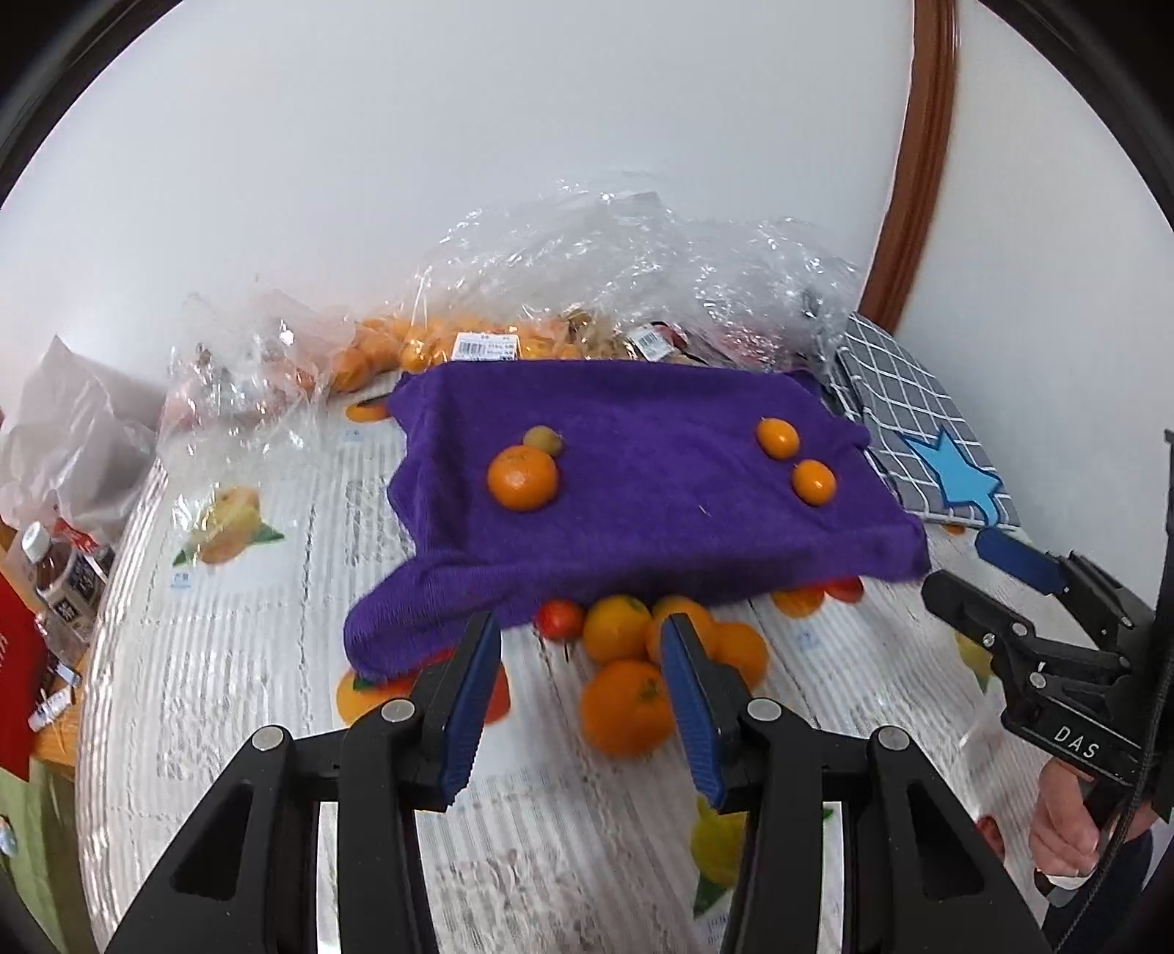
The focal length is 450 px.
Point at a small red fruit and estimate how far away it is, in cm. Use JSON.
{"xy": [560, 617], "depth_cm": 20.7}
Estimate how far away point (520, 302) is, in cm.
39.6
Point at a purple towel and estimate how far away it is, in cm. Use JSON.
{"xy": [670, 498], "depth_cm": 29.7}
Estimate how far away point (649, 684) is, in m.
0.17
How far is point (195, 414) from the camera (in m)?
0.22
